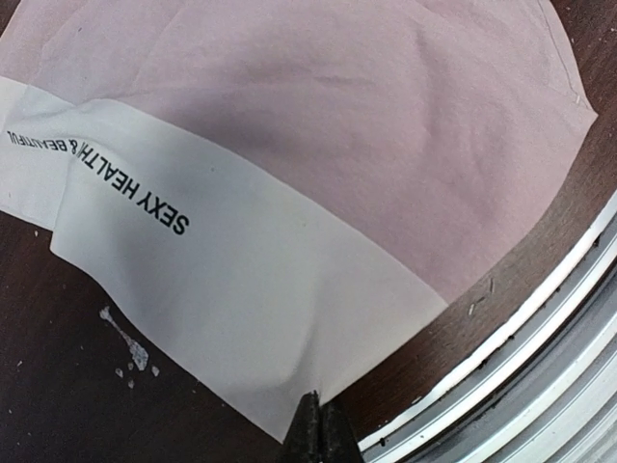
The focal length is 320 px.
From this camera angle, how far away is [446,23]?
3.85 inches

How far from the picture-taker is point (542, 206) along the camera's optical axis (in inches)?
3.96

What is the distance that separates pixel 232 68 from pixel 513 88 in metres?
0.11

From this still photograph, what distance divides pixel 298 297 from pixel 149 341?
6.7 cm

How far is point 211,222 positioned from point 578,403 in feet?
0.57

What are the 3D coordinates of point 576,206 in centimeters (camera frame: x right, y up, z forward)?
(10.1, 1.3, 9.9)

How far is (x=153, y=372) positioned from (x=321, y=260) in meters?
0.09

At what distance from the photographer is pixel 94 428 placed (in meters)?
0.12

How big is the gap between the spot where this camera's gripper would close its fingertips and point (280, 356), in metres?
0.02

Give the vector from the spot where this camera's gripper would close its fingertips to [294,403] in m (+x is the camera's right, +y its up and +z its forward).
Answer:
(-0.009, -0.006, 0.012)

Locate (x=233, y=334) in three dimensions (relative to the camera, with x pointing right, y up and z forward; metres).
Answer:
(-0.029, -0.032, 0.107)

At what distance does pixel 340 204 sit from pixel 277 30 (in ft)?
0.23

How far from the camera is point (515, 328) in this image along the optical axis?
0.12 meters

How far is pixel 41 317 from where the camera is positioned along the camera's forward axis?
0.402 feet

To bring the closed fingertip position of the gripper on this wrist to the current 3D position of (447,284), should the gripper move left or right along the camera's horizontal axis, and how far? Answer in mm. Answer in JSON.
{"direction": "right", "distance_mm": 44}

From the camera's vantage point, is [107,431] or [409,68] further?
[107,431]

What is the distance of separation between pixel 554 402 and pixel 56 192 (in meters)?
0.24

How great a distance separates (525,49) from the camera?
96mm

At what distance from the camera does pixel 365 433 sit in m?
0.11

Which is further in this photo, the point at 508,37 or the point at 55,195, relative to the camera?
the point at 55,195

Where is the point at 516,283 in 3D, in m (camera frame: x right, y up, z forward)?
(0.073, -0.015, 0.103)

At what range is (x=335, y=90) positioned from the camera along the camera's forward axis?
103mm

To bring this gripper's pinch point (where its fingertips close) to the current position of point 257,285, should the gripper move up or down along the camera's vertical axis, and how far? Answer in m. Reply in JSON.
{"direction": "up", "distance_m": 0.037}

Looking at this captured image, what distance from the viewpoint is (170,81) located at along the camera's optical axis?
0.11 metres
